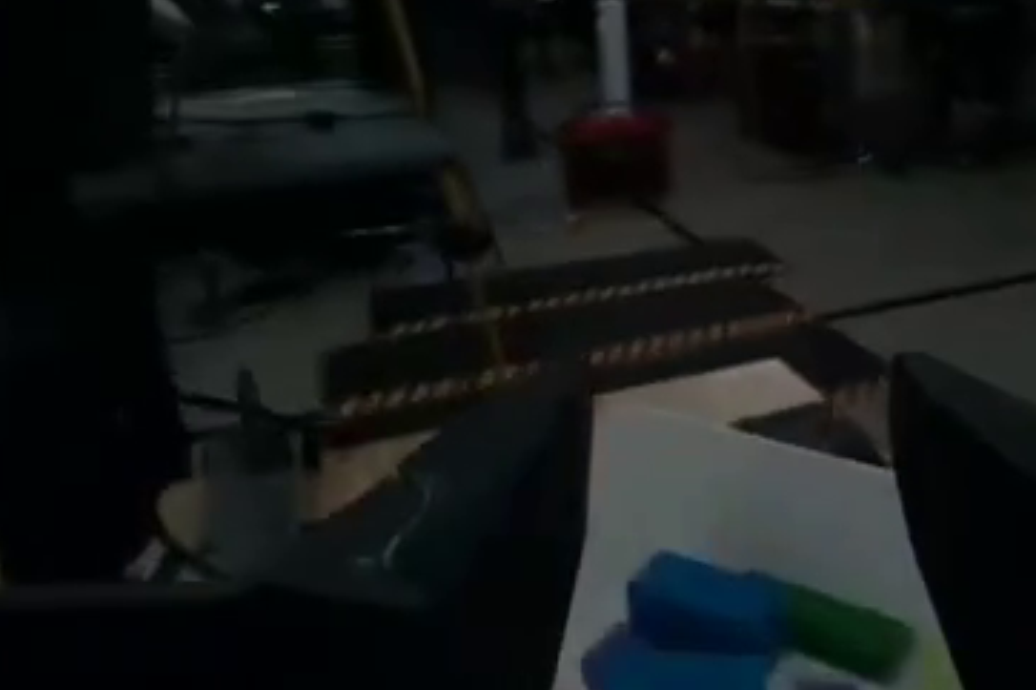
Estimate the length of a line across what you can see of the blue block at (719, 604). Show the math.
Real size: about 6.4 cm
Endpoints: (627, 597), (778, 609)
Size in the image = sqrt((778 - 627)^2 + (609 - 597)^2) = 151 px
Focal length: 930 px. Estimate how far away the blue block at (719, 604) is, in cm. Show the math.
Depth = focal length * real size / size in the image = 930 * 6.4 / 151 = 39.4 cm
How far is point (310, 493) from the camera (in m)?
0.493
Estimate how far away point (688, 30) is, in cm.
508.5
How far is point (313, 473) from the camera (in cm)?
52.4
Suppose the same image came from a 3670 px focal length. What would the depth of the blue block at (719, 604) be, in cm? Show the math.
Depth = focal length * real size / size in the image = 3670 * 6.4 / 151 = 155.5 cm
